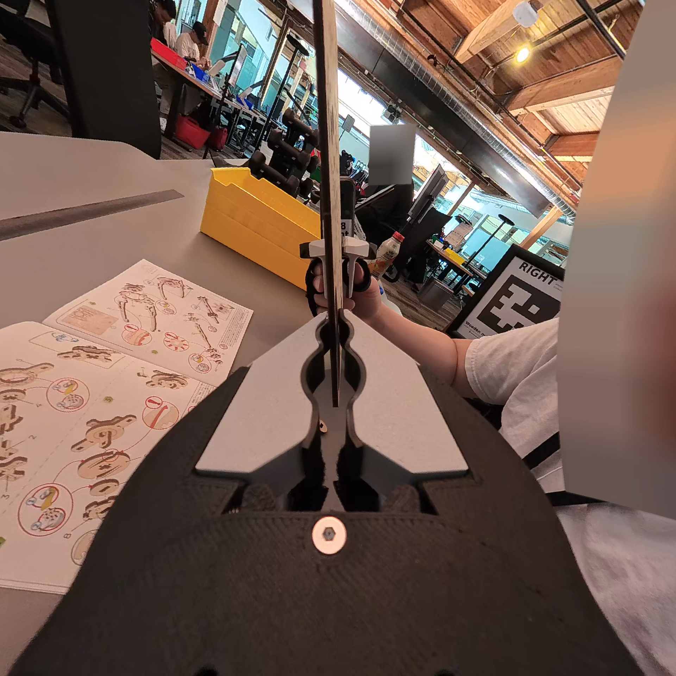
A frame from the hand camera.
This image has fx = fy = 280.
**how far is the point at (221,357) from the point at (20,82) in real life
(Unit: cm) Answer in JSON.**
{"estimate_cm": 305.2}

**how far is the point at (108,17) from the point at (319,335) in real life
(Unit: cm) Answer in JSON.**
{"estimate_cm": 106.0}

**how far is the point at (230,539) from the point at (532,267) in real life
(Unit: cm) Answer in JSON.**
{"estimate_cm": 91.3}

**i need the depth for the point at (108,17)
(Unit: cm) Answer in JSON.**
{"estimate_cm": 65.8}

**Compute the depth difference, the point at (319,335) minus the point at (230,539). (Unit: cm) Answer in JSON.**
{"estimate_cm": 6.4}

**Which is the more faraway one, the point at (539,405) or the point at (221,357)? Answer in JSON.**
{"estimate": "point at (539,405)"}

